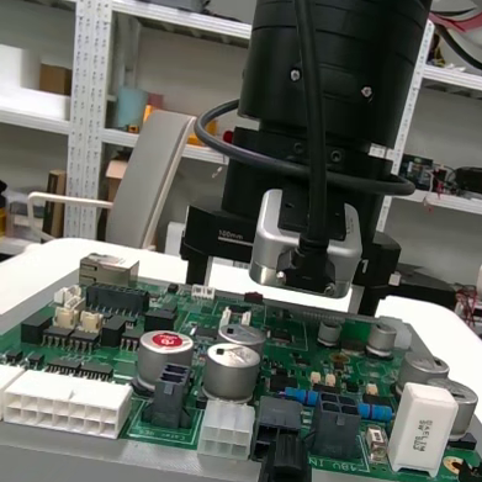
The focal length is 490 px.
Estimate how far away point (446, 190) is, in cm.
271.2
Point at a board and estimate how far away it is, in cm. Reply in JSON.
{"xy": [359, 386], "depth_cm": 19.1}
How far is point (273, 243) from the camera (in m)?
0.18
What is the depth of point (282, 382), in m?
0.18
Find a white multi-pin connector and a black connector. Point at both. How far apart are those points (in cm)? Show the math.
White multi-pin connector: at (64, 403), depth ≈ 13.0 cm
Black connector: at (276, 414), depth ≈ 13.9 cm
Difference in the image plane ≈ 5.7 cm
Depth difference = 13.9 - 13.0 = 0.9 cm
Total distance = sqrt(difference in the image plane^2 + depth difference^2) = sqrt(5.7^2 + 0.9^2) = 5.8 cm
